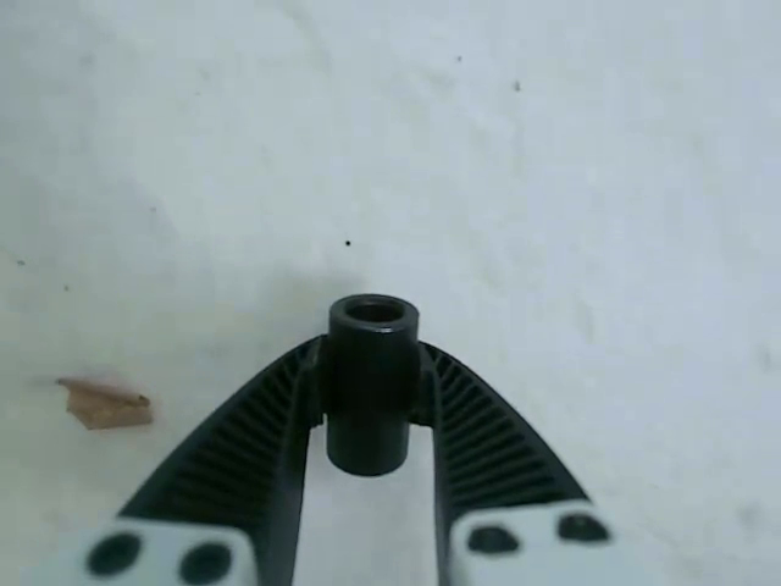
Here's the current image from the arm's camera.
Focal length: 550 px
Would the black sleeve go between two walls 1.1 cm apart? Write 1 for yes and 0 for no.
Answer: 0
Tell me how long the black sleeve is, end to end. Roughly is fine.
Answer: 4 cm.
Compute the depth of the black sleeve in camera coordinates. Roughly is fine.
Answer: 12 cm.
